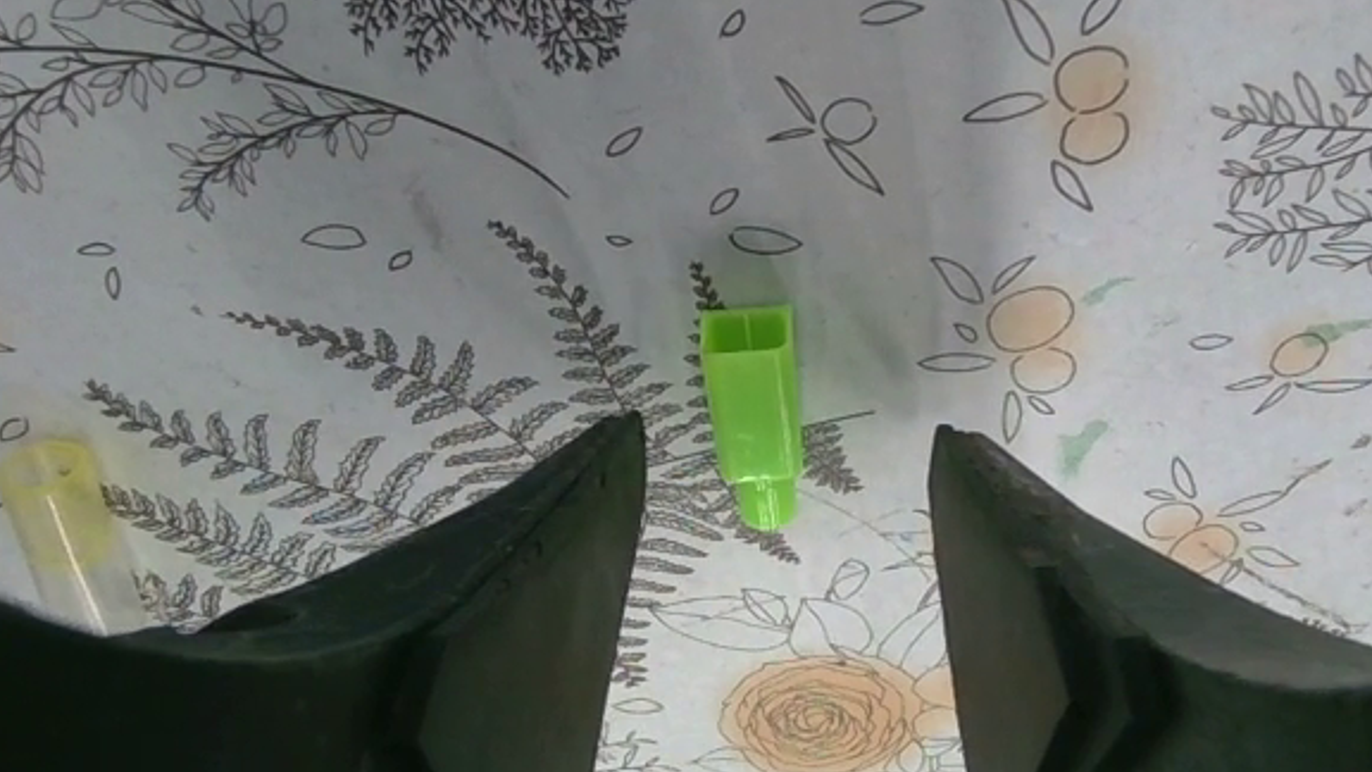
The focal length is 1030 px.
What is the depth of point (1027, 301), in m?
0.149
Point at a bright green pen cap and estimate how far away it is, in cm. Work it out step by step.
Location: (749, 332)
Edges: (713, 422), (798, 415)
Span in pixels = sqrt((798 - 713)^2 + (422 - 415)^2) = 85 px
Real span ≈ 1.2 cm
Depth = focal length * real span / span in pixels = 1030 * 1.2 / 85 = 14.5 cm
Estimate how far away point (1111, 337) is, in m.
0.153
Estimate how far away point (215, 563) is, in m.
0.176
